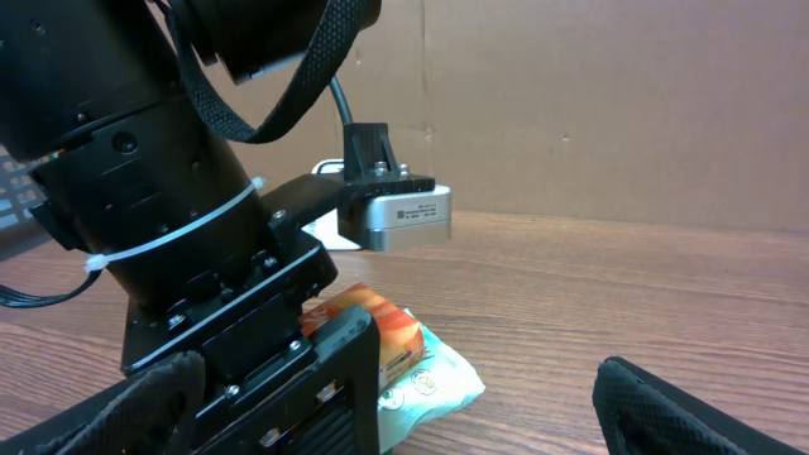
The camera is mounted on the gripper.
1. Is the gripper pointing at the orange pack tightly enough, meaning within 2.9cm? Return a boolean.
False
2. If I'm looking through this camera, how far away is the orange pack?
About 20.1cm.
